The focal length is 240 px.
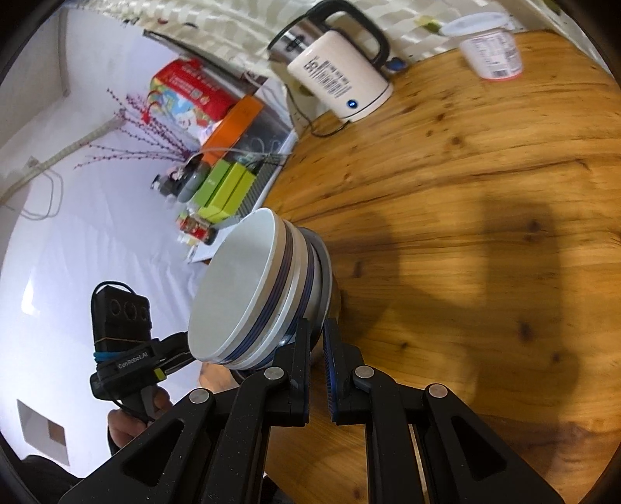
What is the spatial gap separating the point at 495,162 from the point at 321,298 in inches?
8.03

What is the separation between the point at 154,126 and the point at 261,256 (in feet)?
3.529

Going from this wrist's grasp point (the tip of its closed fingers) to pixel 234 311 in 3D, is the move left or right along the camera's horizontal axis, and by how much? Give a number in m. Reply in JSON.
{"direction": "left", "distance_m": 0.057}

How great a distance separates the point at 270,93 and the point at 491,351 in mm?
849

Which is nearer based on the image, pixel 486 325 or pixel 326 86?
pixel 486 325

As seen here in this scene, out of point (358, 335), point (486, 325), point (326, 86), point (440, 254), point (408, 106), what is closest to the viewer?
point (486, 325)

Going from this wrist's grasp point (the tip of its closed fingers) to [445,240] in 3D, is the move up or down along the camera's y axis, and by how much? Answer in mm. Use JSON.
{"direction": "up", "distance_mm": 56}

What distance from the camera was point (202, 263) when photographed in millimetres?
1184

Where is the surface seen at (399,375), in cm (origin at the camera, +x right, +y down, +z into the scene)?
(6.7, 8.4, 15.7)

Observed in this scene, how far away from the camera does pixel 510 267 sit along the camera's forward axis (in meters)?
0.125

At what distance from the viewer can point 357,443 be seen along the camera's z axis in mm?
149

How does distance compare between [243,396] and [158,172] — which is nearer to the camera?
[243,396]

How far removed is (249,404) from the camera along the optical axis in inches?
2.39

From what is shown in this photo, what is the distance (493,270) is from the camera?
0.443 feet

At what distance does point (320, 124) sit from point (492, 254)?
0.563 meters

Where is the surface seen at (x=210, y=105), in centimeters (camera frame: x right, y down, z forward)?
(-31.5, -50.2, 58.8)

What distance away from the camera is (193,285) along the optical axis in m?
1.151

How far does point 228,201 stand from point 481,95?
0.625 meters

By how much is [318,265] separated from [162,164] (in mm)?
1270

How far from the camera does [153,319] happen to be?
102.3 centimetres

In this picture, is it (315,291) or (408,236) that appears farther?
(408,236)

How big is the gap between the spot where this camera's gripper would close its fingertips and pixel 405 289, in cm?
10.0

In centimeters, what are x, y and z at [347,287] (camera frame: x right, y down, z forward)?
(3.8, 2.4, 24.0)

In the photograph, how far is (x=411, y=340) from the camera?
0.164m

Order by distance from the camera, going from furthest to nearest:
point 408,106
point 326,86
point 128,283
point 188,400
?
point 128,283 → point 326,86 → point 408,106 → point 188,400

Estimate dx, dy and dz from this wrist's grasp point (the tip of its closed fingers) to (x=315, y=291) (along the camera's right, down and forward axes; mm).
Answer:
(2, -21, 5)

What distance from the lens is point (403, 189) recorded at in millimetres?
239
